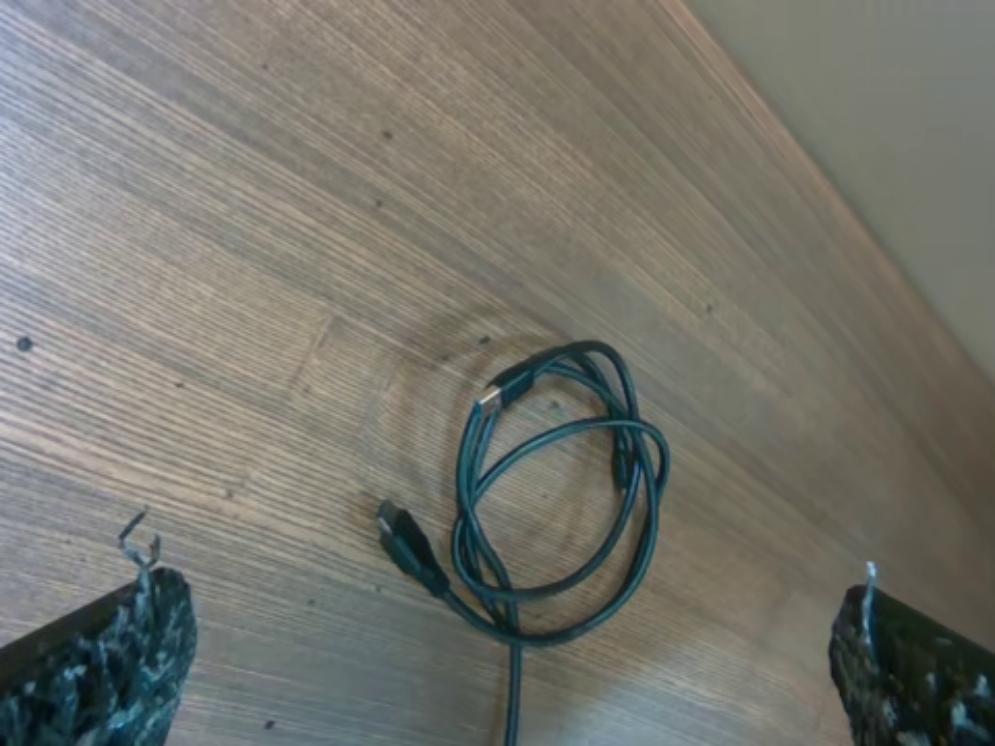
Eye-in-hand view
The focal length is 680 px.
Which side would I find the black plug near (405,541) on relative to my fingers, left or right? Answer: Left
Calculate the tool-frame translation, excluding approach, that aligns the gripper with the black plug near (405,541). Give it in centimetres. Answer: Left by 5.4 cm; down by 13.1 cm
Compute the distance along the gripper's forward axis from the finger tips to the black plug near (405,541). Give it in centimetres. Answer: 17.0 cm
